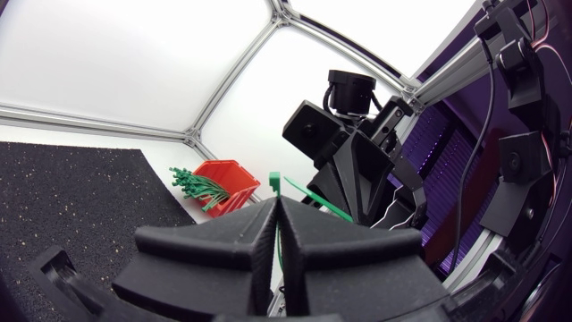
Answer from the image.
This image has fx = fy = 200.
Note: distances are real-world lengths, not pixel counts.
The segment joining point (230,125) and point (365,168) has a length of 80.6 centimetres.
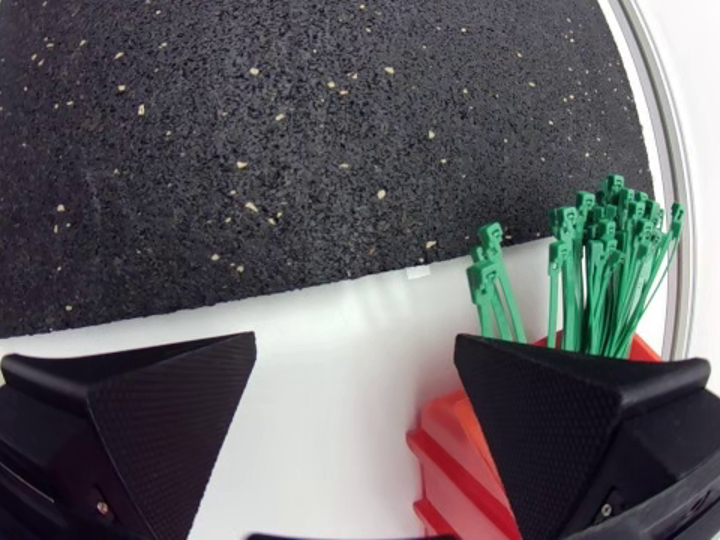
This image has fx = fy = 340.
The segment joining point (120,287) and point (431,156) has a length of 17.4 centimetres.
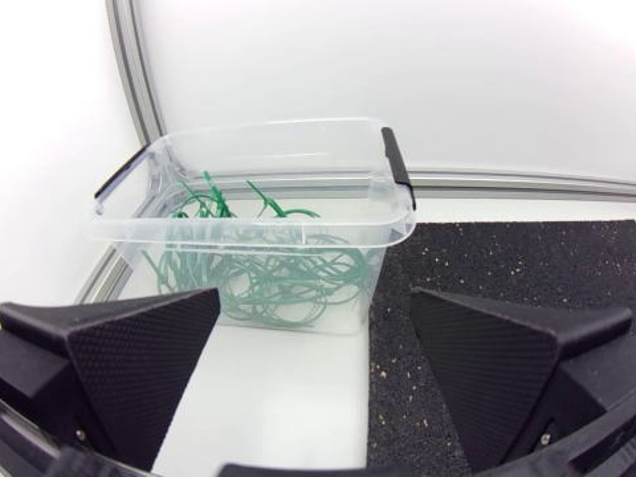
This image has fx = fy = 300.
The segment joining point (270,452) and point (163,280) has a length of 19.4 centimetres.
